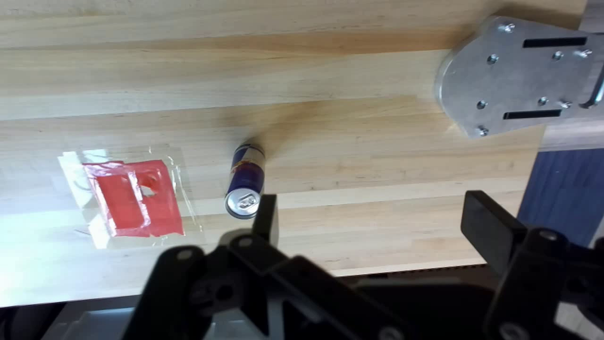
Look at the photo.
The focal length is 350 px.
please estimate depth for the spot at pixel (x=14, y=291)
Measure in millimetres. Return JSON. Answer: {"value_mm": 665}
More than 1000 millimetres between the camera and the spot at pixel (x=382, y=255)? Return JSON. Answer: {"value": false}
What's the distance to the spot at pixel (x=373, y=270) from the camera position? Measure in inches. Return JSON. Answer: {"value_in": 27.8}
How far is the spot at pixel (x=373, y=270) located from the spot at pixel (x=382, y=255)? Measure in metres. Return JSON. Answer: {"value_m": 0.044}
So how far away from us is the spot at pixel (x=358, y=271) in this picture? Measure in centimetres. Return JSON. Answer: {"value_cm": 70.3}
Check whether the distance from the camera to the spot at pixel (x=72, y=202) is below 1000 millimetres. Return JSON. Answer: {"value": true}
